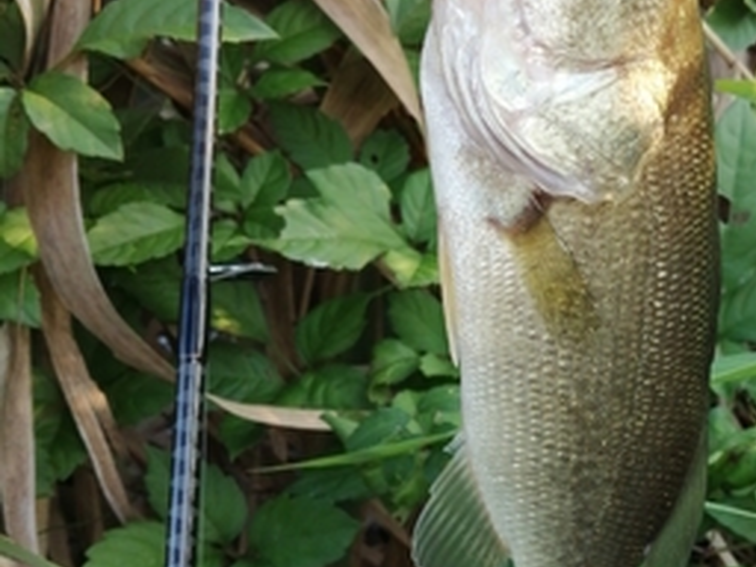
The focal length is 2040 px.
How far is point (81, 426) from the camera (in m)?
0.66
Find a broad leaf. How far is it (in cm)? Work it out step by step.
Pixel: (163, 22)
Opposite edges: (87, 25), (267, 25)
Apparent size = 267 - 87 = 180 px
Physical size ≈ 5.6 cm
Distance from the camera = focal length × physical size / apparent size = 2040 × 5.6 / 180 = 63.5 cm
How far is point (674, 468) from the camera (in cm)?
52.4
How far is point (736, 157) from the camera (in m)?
0.65
